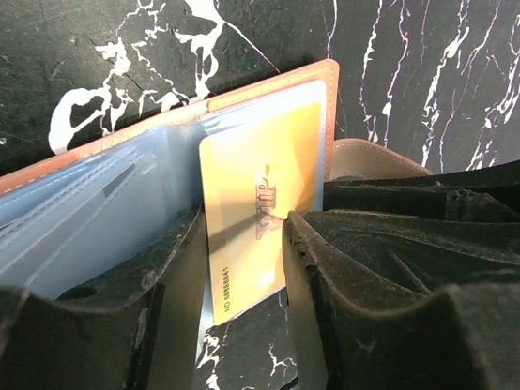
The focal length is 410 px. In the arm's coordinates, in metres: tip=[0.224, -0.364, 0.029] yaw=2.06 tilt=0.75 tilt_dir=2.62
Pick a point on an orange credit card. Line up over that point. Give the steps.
Orange credit card: at (260, 157)
Going straight down, the gripper lands at: (241, 216)
Error right in the image ≈ 0.009 m
Error up in the image ≈ 0.021 m
Image right, in the arm's axes = (cos(yaw), sin(yaw)) = (cos(2.06), sin(2.06)) = (-0.470, 0.883)
Image up, in the arm's axes = (-sin(yaw), cos(yaw)) = (-0.883, -0.470)
Move = error right × image right + error up × image up = 0.009 × (-0.470, 0.883) + 0.021 × (-0.883, -0.470) = (-0.023, -0.002) m
Target = tip + move = (0.224, -0.364) + (-0.023, -0.002) = (0.201, -0.366) m
Length of the move = √((-0.023)² + (-0.002)²) = 0.023 m
Lined up already (within 0.02 m)? 0.023 ≥ 0.02, so no
